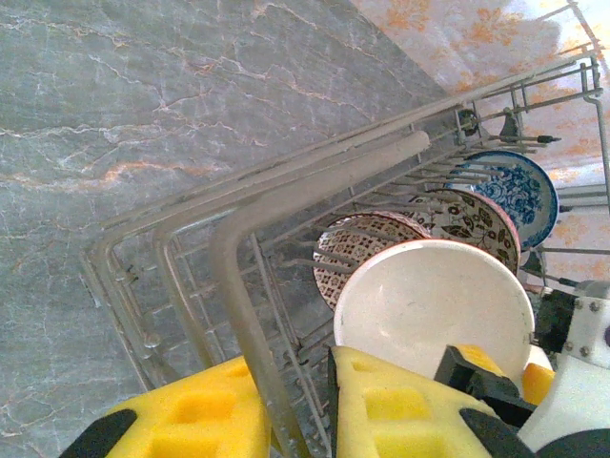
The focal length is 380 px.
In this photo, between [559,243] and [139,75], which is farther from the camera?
[559,243]

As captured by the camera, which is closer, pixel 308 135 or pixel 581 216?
pixel 308 135

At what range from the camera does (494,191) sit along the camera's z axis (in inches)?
17.25

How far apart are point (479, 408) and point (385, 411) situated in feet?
0.06

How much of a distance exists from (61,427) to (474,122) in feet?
1.79

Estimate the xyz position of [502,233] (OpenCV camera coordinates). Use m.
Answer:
(0.181, 0.003, 0.334)

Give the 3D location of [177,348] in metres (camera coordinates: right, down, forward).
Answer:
(-0.098, 0.095, 0.298)

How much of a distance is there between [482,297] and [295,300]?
178 mm

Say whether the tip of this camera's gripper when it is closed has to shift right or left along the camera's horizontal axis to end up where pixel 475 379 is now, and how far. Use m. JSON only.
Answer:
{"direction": "right", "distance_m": 0.081}

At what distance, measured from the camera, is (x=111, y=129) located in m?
0.27

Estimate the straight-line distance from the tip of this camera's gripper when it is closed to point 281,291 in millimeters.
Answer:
263

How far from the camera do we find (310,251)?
37.3cm

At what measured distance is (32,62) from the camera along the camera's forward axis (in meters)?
0.25

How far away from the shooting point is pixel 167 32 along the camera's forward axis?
0.971ft

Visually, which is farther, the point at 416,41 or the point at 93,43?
the point at 416,41

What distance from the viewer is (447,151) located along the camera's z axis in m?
0.48

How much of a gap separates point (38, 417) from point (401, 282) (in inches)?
10.04

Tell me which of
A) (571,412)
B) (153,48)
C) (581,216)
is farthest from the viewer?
(581,216)

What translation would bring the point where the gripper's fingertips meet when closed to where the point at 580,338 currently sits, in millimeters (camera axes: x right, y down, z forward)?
(96, 3, 35)

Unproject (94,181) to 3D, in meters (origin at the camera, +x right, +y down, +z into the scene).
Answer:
(-0.147, -0.034, 0.266)

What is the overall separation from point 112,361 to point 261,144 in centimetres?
21.4

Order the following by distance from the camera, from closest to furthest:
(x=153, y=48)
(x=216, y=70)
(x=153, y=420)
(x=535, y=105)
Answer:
1. (x=153, y=420)
2. (x=153, y=48)
3. (x=216, y=70)
4. (x=535, y=105)

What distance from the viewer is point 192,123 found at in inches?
12.09

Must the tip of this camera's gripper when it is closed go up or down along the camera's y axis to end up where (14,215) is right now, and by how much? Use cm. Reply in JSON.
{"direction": "up", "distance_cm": 4.4}

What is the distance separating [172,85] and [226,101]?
0.154 feet

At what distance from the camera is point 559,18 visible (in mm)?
371

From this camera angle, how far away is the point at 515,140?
472mm
